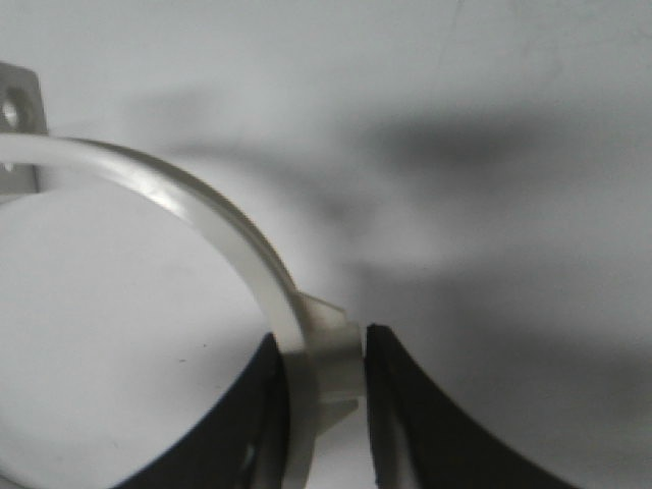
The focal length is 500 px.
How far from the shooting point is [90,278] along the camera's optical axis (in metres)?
0.16

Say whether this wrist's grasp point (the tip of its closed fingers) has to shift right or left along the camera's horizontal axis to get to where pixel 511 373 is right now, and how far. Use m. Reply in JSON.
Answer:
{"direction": "right", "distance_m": 0.059}

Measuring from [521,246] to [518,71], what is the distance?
5.5 cm

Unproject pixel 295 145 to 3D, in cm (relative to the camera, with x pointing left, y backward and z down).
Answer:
(0.9, -16.7, -2.9)

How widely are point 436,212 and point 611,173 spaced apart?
0.06 meters

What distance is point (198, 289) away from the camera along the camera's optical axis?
162mm

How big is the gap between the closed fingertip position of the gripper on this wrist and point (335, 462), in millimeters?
75

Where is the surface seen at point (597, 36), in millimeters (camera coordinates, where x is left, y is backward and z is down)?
(-85, -156, -61)

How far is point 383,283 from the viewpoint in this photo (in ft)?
0.55

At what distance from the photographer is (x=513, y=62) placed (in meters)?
0.16

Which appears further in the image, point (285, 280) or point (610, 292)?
point (610, 292)

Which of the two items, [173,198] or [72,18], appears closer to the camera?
[173,198]

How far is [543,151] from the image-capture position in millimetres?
160

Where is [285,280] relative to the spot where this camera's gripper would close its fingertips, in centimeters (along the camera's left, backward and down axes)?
(1.1, 0.2, -2.1)

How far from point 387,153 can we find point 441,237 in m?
0.03

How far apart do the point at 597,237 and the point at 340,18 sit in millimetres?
108

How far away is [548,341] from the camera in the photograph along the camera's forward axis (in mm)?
164

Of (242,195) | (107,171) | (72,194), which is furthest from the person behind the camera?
(242,195)

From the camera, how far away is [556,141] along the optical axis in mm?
160

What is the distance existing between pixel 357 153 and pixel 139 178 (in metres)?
0.07

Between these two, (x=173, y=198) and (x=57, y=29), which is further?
(x=57, y=29)

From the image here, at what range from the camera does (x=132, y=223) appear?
0.16 metres

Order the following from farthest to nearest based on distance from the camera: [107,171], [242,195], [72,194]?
[242,195] > [72,194] > [107,171]

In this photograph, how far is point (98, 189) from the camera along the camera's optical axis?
0.491 ft

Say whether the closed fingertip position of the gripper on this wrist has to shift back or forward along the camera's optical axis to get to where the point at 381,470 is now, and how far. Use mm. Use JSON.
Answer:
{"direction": "back", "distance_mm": 46}

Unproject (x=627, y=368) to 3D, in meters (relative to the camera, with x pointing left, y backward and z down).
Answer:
(-0.098, -0.163, 0.044)

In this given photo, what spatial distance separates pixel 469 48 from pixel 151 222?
11.4cm
